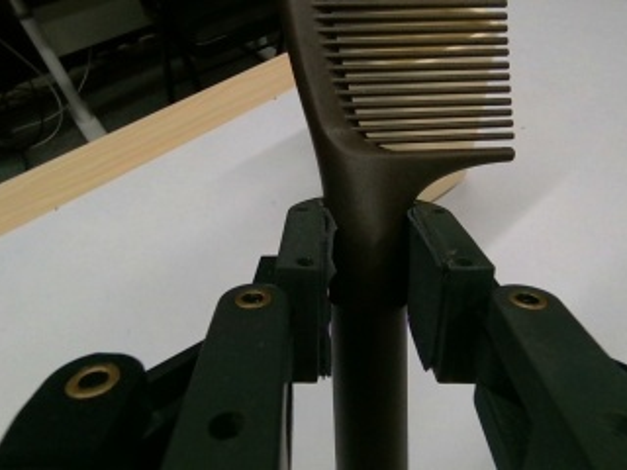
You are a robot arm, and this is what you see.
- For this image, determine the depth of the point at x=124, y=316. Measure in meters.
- The point at x=124, y=316 appears at a camera distance of 0.254 m.
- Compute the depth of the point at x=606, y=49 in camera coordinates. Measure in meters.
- In this image, the depth of the point at x=606, y=49 is roughly 0.394 m.
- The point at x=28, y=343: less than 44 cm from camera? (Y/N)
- Y.
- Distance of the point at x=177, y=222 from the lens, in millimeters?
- The distance from the camera to the point at x=177, y=222 is 299 mm.
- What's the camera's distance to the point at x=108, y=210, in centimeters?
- The distance between the lens and the point at x=108, y=210 is 31.4 cm.
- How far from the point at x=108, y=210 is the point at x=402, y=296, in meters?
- A straight line from the point at x=402, y=296 to the point at x=108, y=210 would be 0.274 m long.
